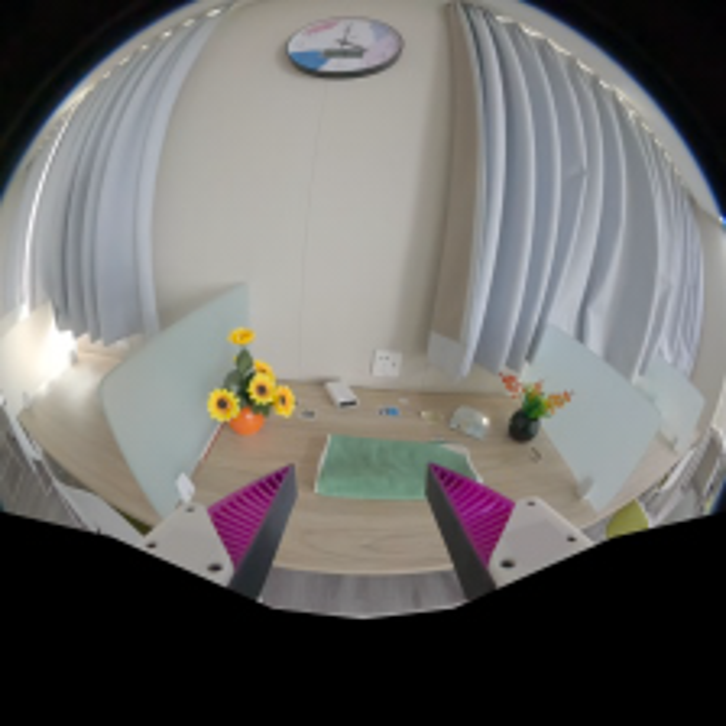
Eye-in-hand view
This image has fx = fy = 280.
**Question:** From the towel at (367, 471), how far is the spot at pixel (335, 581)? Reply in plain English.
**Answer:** Somewhere around 89 centimeters.

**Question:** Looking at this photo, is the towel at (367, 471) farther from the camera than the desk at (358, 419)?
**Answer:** no

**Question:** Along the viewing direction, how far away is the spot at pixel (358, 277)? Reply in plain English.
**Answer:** I'd say 79 centimeters.

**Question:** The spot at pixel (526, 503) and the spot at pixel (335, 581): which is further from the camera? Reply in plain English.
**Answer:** The spot at pixel (335, 581), by depth.

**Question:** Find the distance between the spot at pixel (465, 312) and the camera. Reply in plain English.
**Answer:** About 69 centimeters.

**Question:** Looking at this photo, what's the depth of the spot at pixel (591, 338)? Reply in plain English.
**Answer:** Around 94 centimeters.

